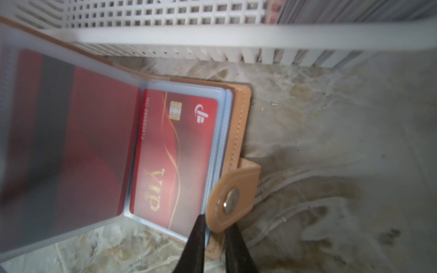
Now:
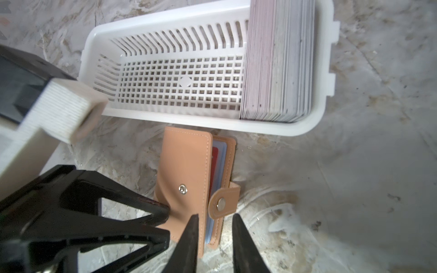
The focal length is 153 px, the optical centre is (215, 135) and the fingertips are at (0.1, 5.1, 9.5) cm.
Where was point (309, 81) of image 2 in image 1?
out of view
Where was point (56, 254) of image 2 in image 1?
out of view
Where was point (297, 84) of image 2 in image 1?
out of view
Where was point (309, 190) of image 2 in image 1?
[382, 178]
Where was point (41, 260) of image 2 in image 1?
out of view
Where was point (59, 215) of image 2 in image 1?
out of view
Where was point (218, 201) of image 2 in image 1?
[226, 196]
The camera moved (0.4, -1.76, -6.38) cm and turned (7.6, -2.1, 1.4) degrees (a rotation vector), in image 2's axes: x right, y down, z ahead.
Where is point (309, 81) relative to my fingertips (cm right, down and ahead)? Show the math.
In image 1: out of view, so can't triangulate
Estimated depth ~ 9.3 cm
Right of the camera ~ 5.7 cm
Down from the camera ~ -3.1 cm
From the fingertips = (right, down, depth) - fingertips = (5.7, -3.1, 9.3) - (0.1, 5.1, 9.5) = (5.6, -8.2, -0.2) cm
Is that point where the fingertips would close? no
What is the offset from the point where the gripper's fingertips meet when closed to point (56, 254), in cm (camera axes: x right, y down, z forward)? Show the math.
In image 1: out of view, so can't triangulate
Estimated depth ~ 8.3 cm
Right of the camera ~ -8.7 cm
Down from the camera ~ 6.0 cm
From the fingertips = (right, down, depth) - fingertips = (-8.7, 6.0, 8.3) - (0.1, 5.1, 9.5) = (-8.8, 0.9, -1.2) cm
Is that point where the fingertips would close? no
